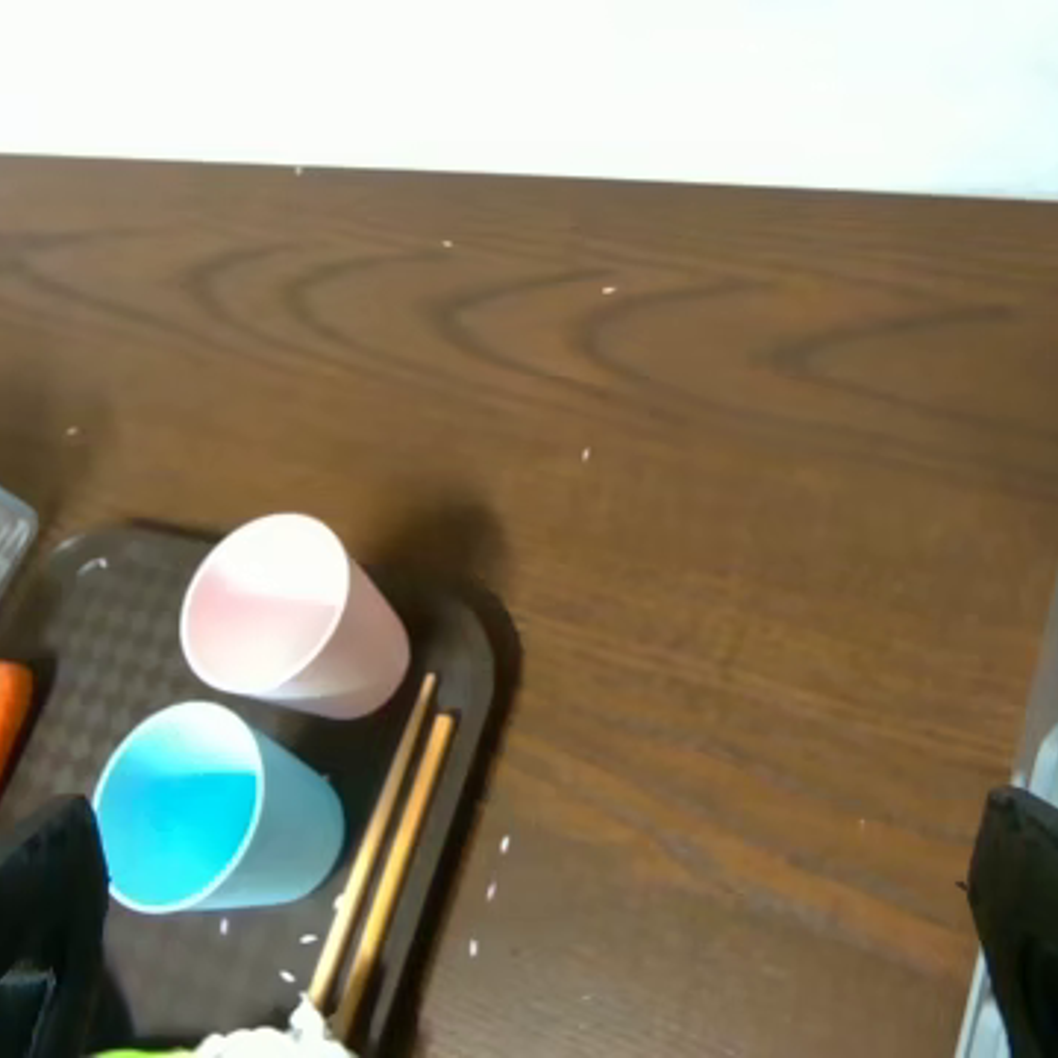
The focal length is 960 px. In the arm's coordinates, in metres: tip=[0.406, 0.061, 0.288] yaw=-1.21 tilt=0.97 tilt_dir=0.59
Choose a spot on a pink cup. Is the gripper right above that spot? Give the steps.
Pink cup: pixel (292, 615)
Where the gripper would land: (812, 1000)
Error right in the image ≈ -0.197 m
Error up in the image ≈ 0.150 m
Image right, in the arm's axes = (cos(yaw), sin(yaw)) = (cos(-1.21), sin(-1.21)) = (0.353, -0.936)
Image up, in the arm's axes = (-sin(yaw), cos(yaw)) = (0.936, 0.353)
Move = error right × image right + error up × image up = -0.197 × (0.353, -0.936) + 0.150 × (0.936, 0.353) = (0.071, 0.237) m
Goal = tip + move = (0.406, 0.061) + (0.071, 0.237) = (0.477, 0.298) m
Length of the move = √(0.071² + 0.237²) = 0.247 m
Lined up (within 0.02 m)? 0.247 ≥ 0.02, so no
